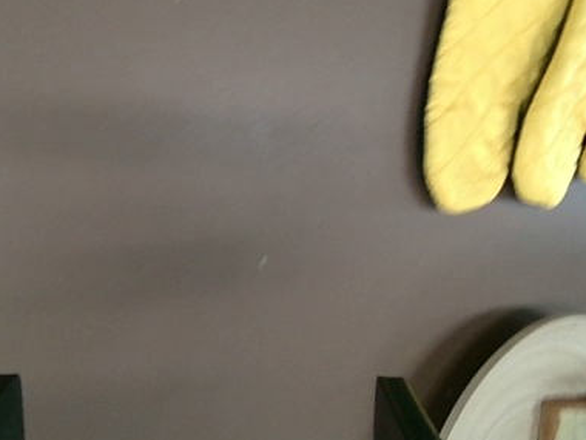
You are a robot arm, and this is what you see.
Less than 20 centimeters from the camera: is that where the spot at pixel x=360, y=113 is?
No
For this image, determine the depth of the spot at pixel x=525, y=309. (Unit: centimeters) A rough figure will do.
Close to 58 centimeters.
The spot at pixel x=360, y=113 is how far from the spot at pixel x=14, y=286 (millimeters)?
261 millimeters or so.
